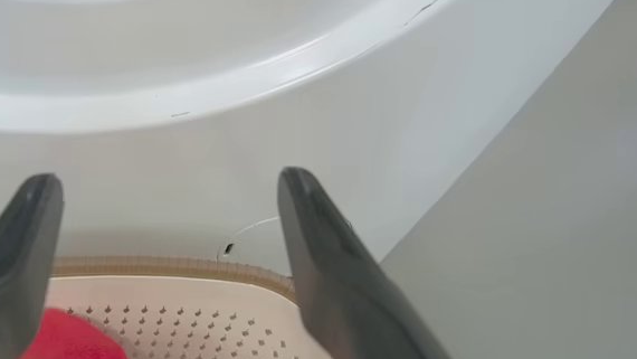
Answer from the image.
Less than 46 centimetres between the lens and the point at x=572, y=239? Reply YES or NO.
NO

What's farther from the viewpoint: the point at x=538, y=310 or the point at x=635, y=198?
the point at x=635, y=198

Tell me if the point at x=588, y=190 is nearer to the camera than 50 centimetres. Reply YES or NO.
NO

